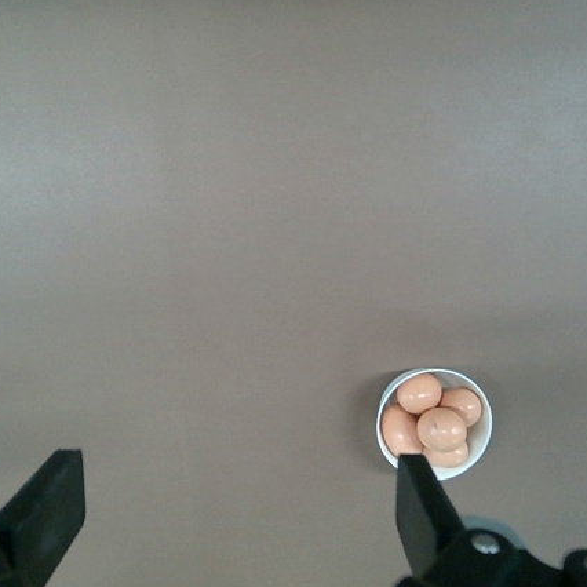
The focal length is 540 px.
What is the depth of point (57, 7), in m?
0.538
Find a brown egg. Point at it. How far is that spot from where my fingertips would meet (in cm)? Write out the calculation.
Where the fingertips would meet: at (245, 465), depth ≈ 16.4 cm
Brown egg: at (462, 400), depth ≈ 54.3 cm
Forward = object depth − fingertip depth = 54.3 − 16.4 = 37.9 cm
Right of the fingertips ≈ 19.7 cm
Down from the fingertips ≈ 7.2 cm
Distance = √(forward² + right² + down²) = √(37.9² + 19.7² + 7.2²) = 43.3 cm
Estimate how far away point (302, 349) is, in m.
0.577
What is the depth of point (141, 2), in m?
0.538
